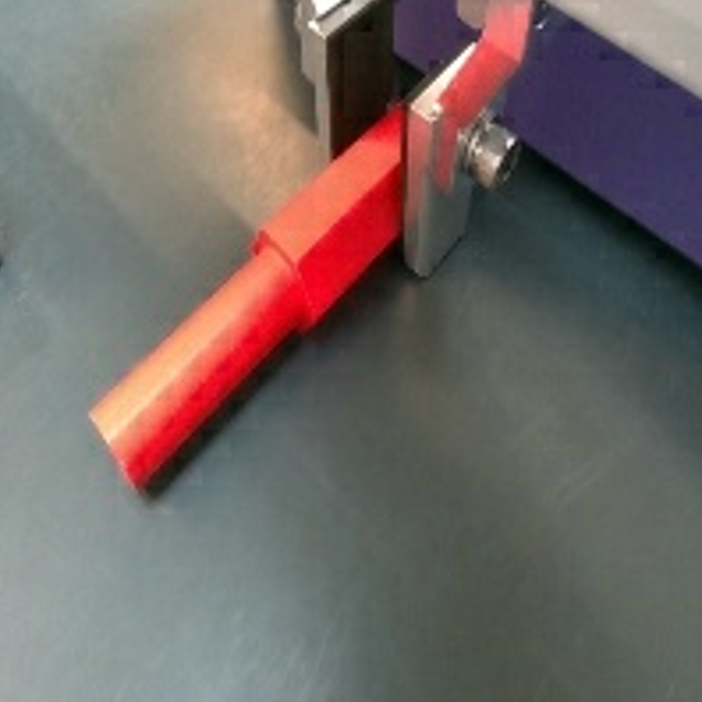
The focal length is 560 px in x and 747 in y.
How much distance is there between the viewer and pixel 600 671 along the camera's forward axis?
102 mm

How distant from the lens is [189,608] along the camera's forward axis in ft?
0.351

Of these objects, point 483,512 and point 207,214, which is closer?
point 483,512

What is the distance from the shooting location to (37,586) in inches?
4.27

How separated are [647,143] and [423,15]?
6.9 centimetres

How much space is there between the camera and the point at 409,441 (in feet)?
0.400

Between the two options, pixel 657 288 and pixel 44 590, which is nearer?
pixel 44 590

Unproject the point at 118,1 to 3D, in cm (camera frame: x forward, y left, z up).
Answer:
(19.3, 8.3, 9.3)

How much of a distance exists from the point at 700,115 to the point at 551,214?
0.040 metres

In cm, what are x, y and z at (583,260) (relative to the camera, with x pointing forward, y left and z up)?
(14.4, -6.1, 1.8)

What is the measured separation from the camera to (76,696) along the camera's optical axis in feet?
0.330

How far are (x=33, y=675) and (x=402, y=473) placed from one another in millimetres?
74

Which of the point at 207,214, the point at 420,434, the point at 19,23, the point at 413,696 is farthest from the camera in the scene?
the point at 19,23

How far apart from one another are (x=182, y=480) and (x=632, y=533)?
94mm

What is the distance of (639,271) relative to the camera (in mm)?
143

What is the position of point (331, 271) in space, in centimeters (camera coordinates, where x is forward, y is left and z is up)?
(12.7, 0.4, 1.4)

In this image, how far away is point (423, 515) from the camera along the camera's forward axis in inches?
4.52

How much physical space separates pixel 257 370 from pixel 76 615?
51mm

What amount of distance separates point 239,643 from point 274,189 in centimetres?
8.9

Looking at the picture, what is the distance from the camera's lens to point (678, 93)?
0.397 ft

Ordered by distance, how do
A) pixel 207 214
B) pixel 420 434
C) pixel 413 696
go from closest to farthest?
pixel 413 696 < pixel 420 434 < pixel 207 214

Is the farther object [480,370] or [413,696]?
[480,370]

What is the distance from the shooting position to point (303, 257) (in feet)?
0.395
